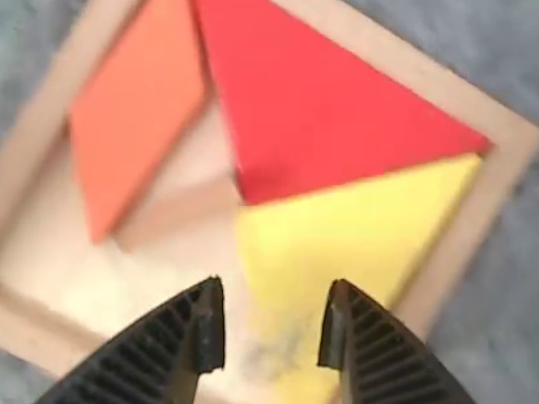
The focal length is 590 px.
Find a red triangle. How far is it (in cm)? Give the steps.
Location: (320, 120)
Opposite edges: (242, 195), (338, 45)
Size in the image = √((338 − 242)² + (195 − 45)²) = 178 px
Actual size ≈ 4.7 cm
Depth = focal length × actual size / size in the image = 590 × 4.7 / 178 = 15.6 cm
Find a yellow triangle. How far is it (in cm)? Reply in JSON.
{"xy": [364, 232], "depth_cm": 16.0}
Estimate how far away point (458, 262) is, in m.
0.163
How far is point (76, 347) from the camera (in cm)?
16.1
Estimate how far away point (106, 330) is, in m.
0.164
